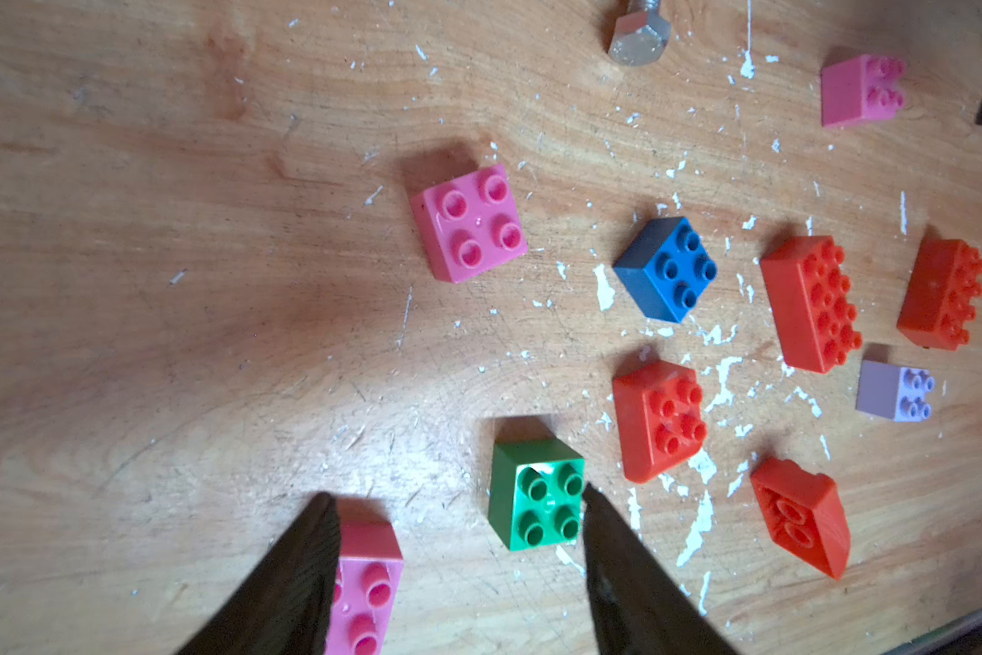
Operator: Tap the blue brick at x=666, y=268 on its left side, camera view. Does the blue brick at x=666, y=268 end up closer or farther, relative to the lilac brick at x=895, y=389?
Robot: Closer.
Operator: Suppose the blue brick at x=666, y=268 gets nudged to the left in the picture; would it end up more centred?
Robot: Yes.
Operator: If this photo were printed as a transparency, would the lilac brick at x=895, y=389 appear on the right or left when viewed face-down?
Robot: Left.
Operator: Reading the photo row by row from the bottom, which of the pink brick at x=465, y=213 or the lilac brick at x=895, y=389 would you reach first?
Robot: The lilac brick.
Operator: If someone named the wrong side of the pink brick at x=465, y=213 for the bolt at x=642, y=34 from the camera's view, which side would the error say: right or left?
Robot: Left.
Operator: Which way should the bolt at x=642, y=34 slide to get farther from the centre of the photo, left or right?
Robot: Right.
